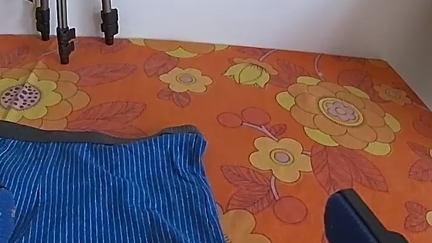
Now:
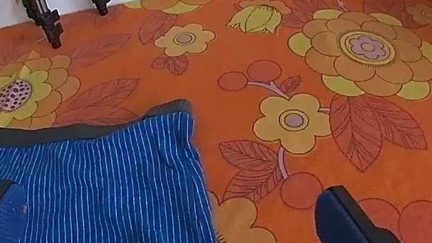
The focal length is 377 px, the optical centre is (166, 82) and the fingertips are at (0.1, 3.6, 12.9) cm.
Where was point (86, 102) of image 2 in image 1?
[96, 115]
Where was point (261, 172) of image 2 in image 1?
[257, 192]
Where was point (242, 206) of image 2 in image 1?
[243, 216]
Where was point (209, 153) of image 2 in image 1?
[212, 172]
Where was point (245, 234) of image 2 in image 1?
[247, 238]
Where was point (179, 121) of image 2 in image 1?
[193, 141]
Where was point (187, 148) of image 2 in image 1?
[196, 165]
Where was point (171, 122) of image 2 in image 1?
[186, 140]
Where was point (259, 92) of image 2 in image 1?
[252, 132]
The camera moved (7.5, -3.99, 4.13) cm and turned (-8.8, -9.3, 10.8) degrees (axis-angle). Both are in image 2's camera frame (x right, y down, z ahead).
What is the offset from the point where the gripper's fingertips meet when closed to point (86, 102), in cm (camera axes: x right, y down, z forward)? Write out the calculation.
In image 1: (96, 115)
Lens distortion: small
Corrected for the turn = (96, 115) rotated by (8.8, 9.3, -10.8) degrees = (160, 64)
Parallax in x = 160 - 86 = 74 px
Pixels from centre = 160 - 166 = -6 px
Depth = (focal length × move right - pixels from centre × move ahead) / parallax = (377 × 7.5 - (-6) × 4.13) / 74 = (2827.5 - (-24.78)) / 74 = 2852.28 / 74 = 38.5 cm
Right of the camera ≈ -8.4 cm
Down from the camera ≈ 2.0 cm
Offset = (right, down, depth) - fingertips = (-8.4, 2.0, 38.5) - (0.1, 3.6, 12.9) = (-8.5, -1.6, 25.6) cm
Between the fingers? no
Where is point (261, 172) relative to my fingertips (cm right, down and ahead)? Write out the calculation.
In image 1: (257, 192)
Lens distortion: small
Corrected for the turn = (257, 192) rotated by (8.8, 9.3, -10.8) degrees = (336, 111)
Parallax in x = 336 - 261 = 75 px
Pixels from centre = 336 - 166 = 170 px
Depth = (focal length × move right - pixels from centre × move ahead) / parallax = (377 × 7.5 - 170 × 4.13) / 75 = (2827.5 - 702.1) / 75 = 2125.4 / 75 = 28.3 cm
Right of the camera ≈ 7.4 cm
Down from the camera ≈ 7.0 cm
Offset = (right, down, depth) - fingertips = (7.4, 7.0, 28.3) - (0.1, 3.6, 12.9) = (7.3, 3.4, 15.4) cm
Between the fingers? no
